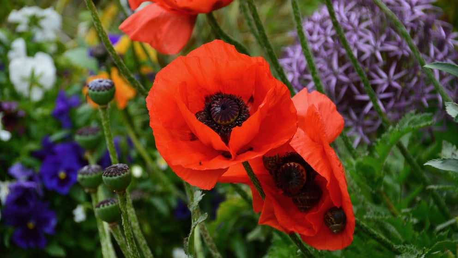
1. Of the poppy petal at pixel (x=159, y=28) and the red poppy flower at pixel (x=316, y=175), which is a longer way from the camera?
poppy petal
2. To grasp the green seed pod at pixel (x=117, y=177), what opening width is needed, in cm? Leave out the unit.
1.9
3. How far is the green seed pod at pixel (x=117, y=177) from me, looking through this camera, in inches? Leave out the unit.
19.5
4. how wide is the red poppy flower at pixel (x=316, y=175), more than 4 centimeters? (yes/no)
Yes.
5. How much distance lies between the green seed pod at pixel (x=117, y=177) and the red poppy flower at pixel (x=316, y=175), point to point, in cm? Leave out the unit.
12.7
